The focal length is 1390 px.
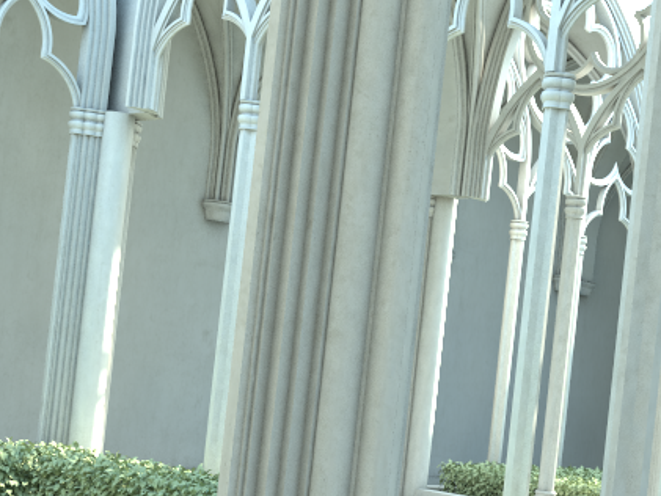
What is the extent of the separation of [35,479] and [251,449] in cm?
816

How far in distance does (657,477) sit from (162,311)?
8.09 m

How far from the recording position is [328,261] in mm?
4105

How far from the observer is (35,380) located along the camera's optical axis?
18029 mm

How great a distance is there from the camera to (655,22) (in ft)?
18.1

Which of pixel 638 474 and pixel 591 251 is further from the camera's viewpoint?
pixel 591 251

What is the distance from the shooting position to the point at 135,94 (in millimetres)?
13194

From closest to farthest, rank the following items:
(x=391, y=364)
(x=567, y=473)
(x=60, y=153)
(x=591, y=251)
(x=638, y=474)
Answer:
(x=391, y=364)
(x=638, y=474)
(x=567, y=473)
(x=60, y=153)
(x=591, y=251)

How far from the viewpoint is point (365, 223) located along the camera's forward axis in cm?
411

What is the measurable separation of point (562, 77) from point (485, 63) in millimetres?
6841

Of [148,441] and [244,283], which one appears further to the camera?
[148,441]

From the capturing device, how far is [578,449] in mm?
25716

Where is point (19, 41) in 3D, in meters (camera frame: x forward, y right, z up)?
(17.92, -3.78, 2.51)

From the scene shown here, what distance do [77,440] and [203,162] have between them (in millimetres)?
7218

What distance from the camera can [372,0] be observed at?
416 cm

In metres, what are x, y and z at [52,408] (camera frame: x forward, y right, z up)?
(13.35, -2.60, -1.52)

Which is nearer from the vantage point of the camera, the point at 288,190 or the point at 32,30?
the point at 288,190

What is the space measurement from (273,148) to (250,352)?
596 millimetres

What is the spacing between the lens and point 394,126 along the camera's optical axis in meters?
4.16

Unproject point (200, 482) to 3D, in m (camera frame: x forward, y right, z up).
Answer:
(10.46, -0.97, -1.76)

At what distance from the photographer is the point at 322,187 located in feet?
13.5

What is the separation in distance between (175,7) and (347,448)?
9.55 meters

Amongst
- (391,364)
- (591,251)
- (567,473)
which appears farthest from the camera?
(591,251)
